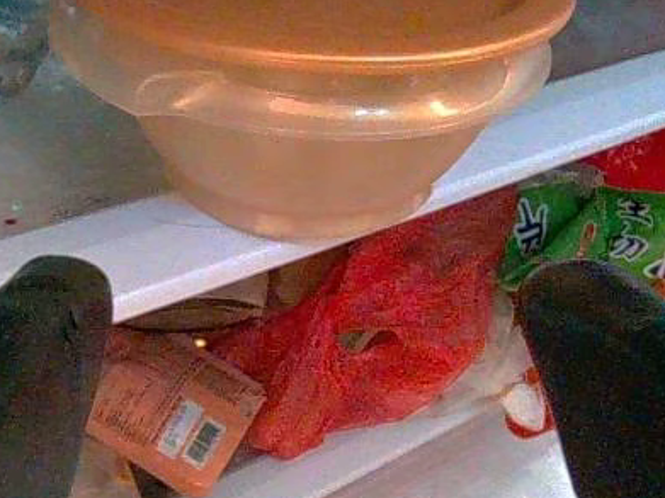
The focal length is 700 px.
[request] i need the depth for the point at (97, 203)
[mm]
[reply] roughly 201 mm
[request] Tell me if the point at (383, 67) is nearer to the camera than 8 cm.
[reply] no
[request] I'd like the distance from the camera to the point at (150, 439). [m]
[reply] roughly 0.324 m
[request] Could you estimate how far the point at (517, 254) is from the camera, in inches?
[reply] roughly 14.7 in
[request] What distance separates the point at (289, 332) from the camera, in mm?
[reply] roughly 355 mm
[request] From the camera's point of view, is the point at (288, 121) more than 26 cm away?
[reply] no
